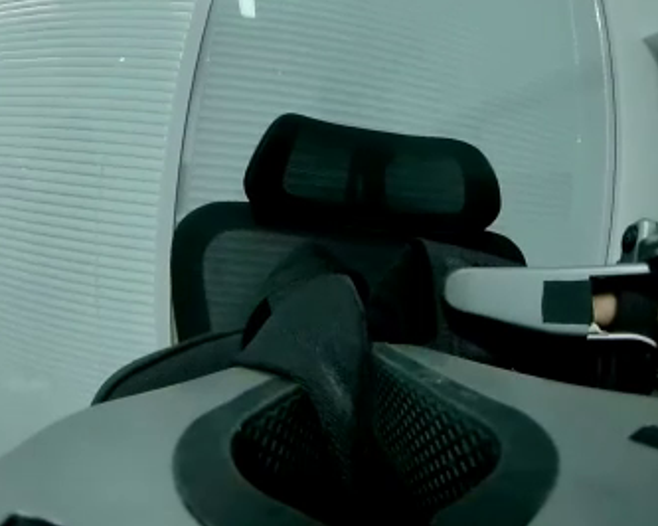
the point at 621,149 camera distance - 662 millimeters
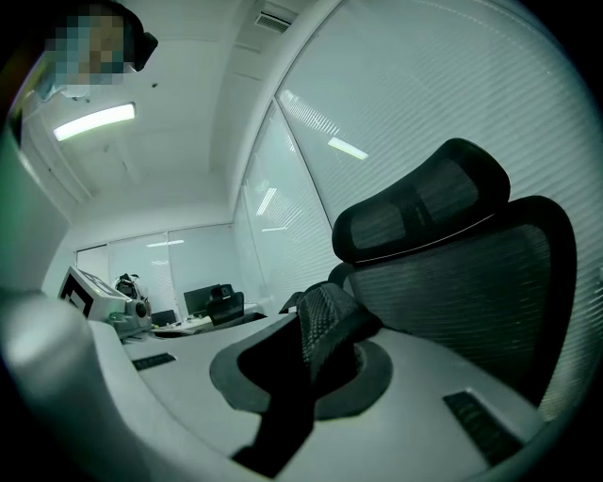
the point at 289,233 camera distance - 949 millimeters
